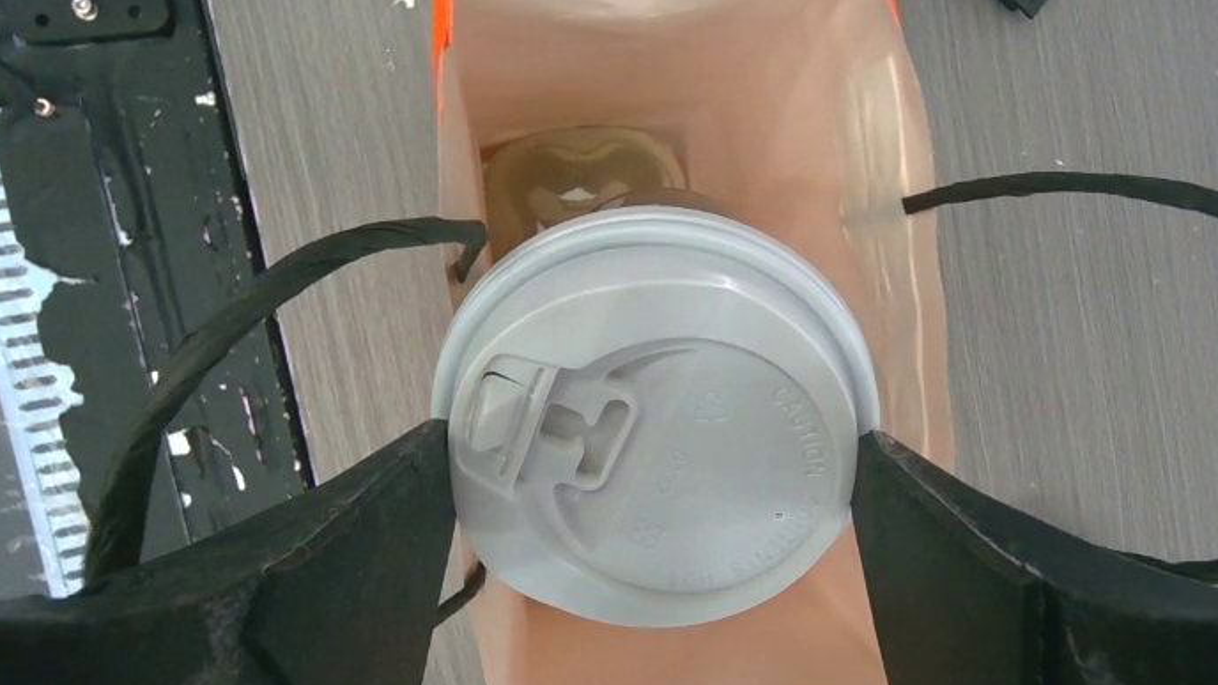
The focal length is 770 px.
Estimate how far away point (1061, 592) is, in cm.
7.0
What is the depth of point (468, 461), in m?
0.138
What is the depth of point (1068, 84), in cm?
50.5
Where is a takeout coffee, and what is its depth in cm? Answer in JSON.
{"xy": [655, 418], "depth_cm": 13.7}
